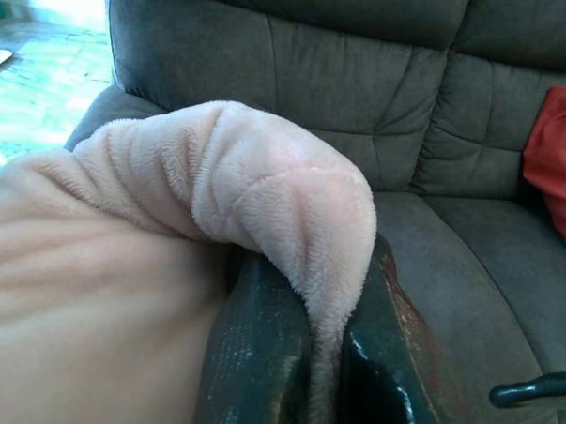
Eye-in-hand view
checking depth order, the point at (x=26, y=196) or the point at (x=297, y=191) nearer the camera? point at (x=297, y=191)
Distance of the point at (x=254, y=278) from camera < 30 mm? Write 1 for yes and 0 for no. 0
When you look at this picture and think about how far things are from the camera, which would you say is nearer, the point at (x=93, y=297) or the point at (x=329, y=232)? point at (x=329, y=232)
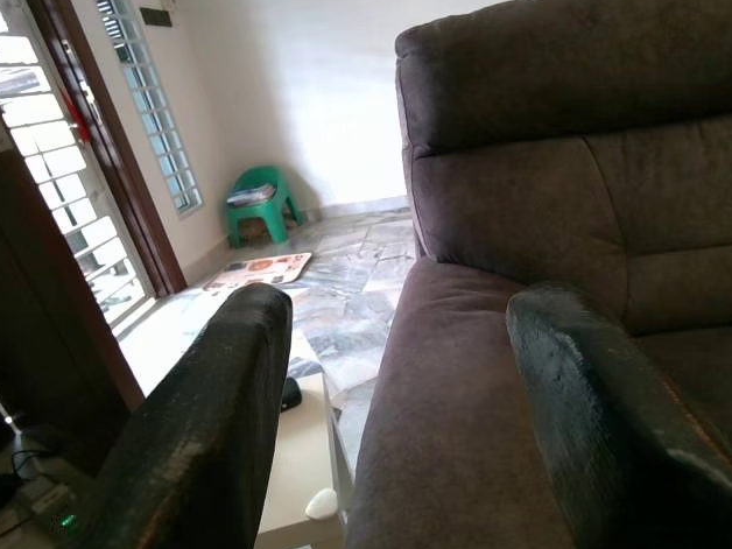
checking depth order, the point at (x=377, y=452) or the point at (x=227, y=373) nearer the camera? point at (x=227, y=373)
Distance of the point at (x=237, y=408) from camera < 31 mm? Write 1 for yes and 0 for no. 0
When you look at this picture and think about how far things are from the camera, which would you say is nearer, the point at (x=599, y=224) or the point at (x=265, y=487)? point at (x=265, y=487)
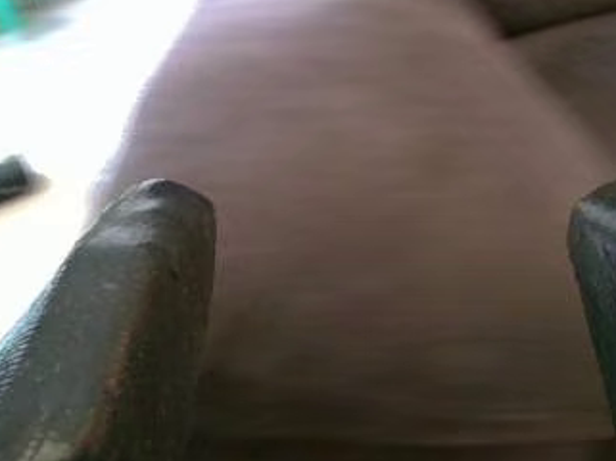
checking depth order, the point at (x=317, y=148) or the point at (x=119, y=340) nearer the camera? point at (x=119, y=340)
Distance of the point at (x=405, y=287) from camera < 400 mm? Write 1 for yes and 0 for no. 1
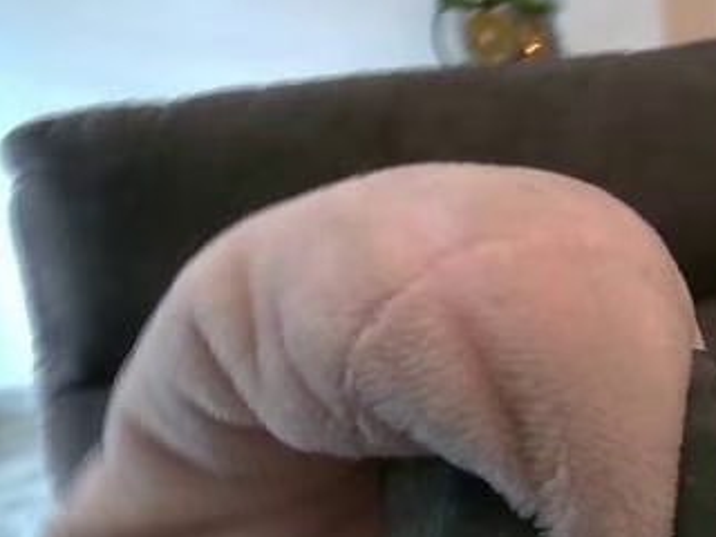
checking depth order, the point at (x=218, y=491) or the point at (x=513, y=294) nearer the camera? point at (x=513, y=294)
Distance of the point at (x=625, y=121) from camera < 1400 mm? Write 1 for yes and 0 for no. 1
